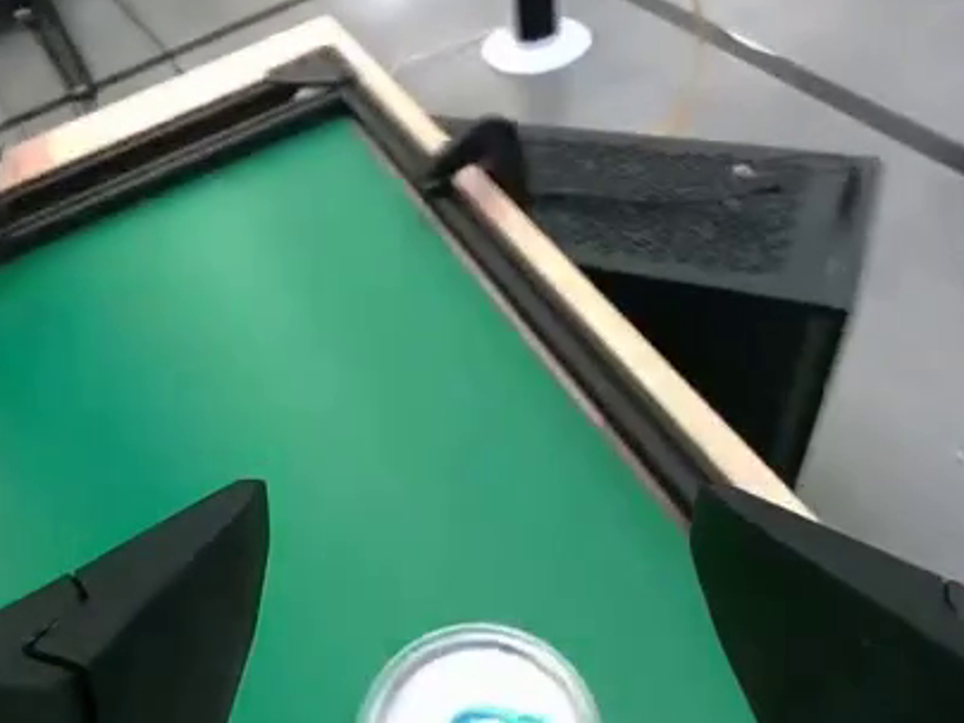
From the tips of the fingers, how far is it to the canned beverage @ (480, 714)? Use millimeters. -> 88mm.
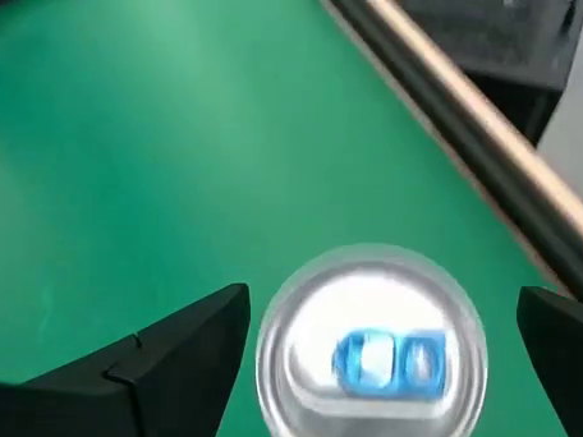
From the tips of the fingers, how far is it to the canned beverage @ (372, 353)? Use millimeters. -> 18mm.
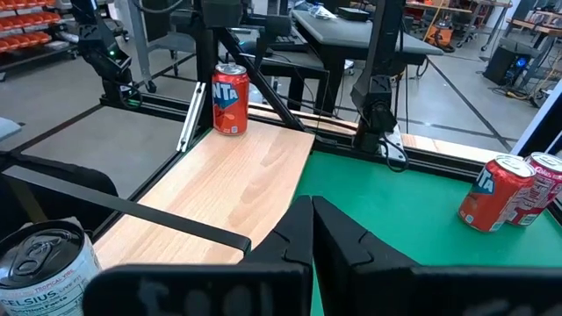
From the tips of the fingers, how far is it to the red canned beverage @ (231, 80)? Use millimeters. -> 415mm.
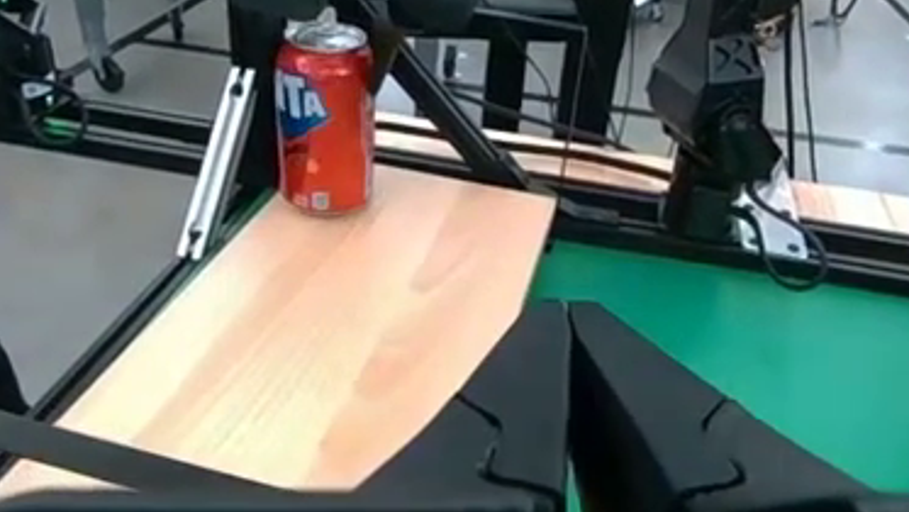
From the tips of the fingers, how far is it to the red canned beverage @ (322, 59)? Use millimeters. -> 413mm.
